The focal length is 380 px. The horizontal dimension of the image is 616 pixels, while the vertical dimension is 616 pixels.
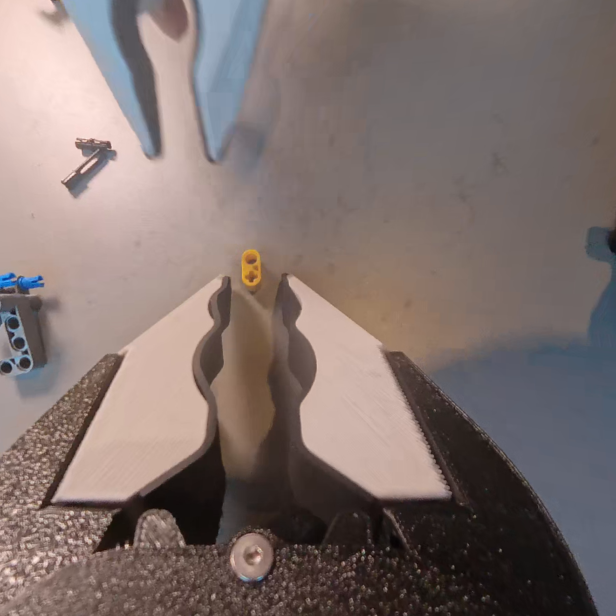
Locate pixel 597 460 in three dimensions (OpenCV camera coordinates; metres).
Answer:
(0.098, 0.053, 0.142)

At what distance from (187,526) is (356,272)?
11.6 cm

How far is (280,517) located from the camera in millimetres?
132

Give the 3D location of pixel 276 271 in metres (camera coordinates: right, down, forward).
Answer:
(-0.015, -0.015, 0.157)

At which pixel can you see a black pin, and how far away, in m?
(93, 160), 0.164 m

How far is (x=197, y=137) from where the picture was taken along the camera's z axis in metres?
0.173

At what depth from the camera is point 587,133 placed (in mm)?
178

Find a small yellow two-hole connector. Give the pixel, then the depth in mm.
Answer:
[252,268], 149 mm

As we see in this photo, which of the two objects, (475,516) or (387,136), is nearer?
(475,516)

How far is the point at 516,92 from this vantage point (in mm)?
183

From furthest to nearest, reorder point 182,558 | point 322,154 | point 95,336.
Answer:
1. point 322,154
2. point 95,336
3. point 182,558

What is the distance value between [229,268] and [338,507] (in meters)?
0.109

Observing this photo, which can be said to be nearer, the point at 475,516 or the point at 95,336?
the point at 475,516

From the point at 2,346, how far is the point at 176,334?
104 millimetres

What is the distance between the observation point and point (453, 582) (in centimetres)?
5.1

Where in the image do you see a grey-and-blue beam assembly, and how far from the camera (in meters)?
(10, 323), 0.134 meters

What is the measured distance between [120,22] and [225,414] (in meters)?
0.131

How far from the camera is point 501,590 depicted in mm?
55

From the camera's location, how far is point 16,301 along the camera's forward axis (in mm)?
133

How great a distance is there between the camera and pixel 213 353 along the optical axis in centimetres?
10.2
